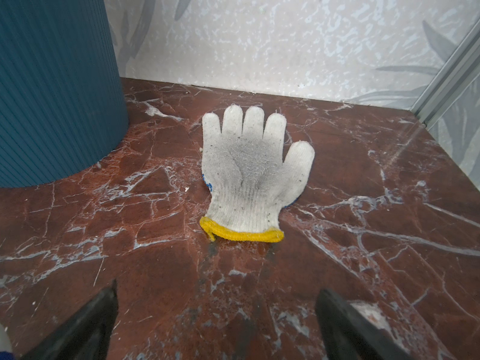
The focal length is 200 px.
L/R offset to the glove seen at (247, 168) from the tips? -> 4 centimeters right.
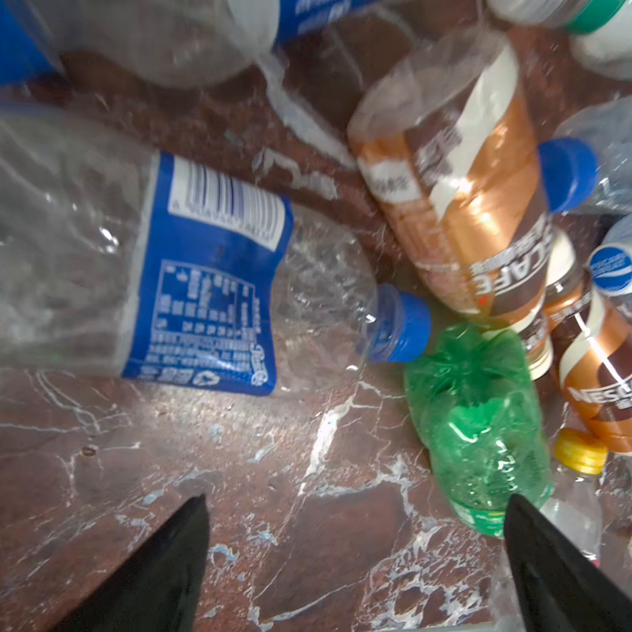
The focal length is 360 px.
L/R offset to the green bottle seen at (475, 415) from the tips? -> 5 centimeters right.
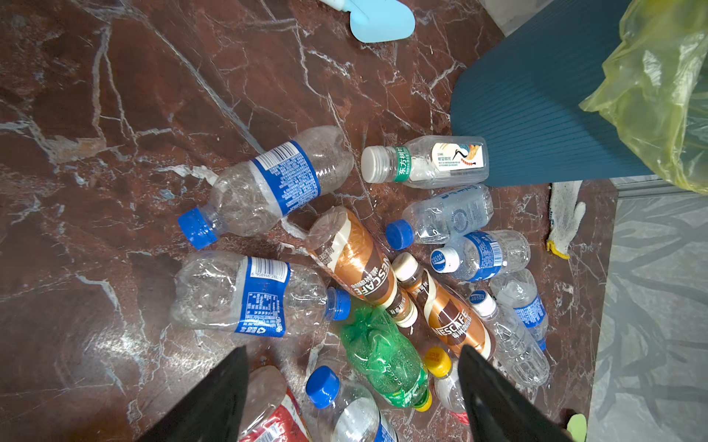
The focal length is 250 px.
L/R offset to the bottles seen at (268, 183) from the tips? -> 7 centimeters left.
